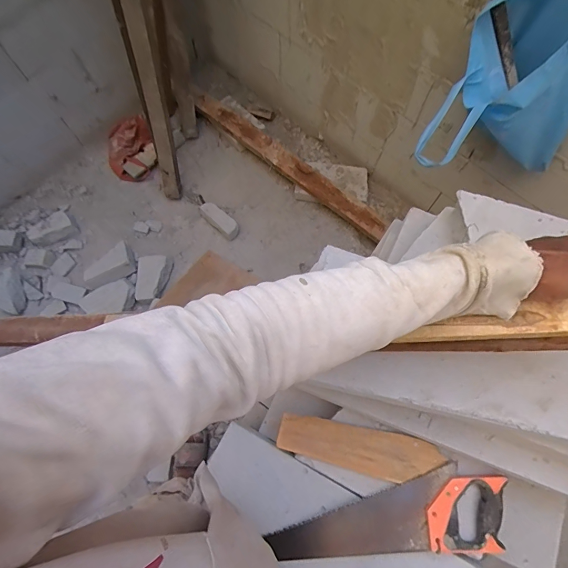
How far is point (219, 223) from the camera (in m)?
1.558
